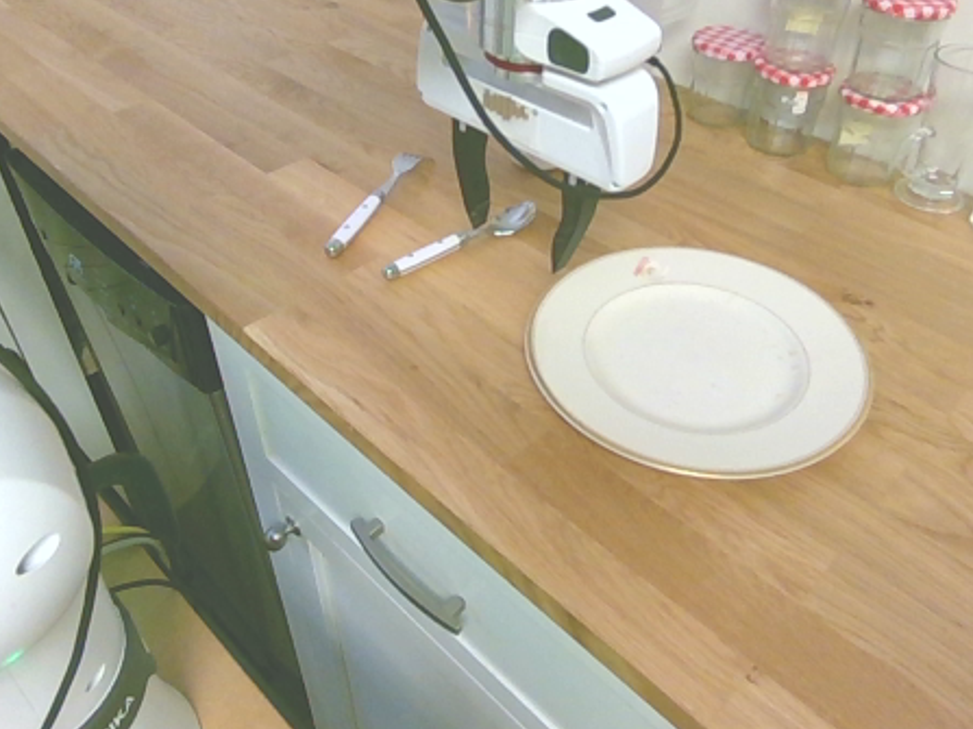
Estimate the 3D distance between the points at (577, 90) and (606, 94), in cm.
2.2
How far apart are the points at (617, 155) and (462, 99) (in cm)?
14.1
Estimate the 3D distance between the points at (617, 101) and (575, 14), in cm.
5.9
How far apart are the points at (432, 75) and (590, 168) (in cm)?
15.3
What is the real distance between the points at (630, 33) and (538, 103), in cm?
8.1
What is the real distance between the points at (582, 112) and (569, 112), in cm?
1.1
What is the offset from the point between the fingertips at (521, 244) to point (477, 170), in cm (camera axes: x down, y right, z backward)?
-5.6, -3.4, 1.9
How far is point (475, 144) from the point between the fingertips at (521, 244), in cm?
8.9
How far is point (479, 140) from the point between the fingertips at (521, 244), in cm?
9.0
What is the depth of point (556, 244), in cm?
64.1
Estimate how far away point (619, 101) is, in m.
0.526
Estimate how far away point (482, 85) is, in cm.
60.8
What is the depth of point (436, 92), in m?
0.644
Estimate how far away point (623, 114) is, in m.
0.529
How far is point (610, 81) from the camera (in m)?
0.528
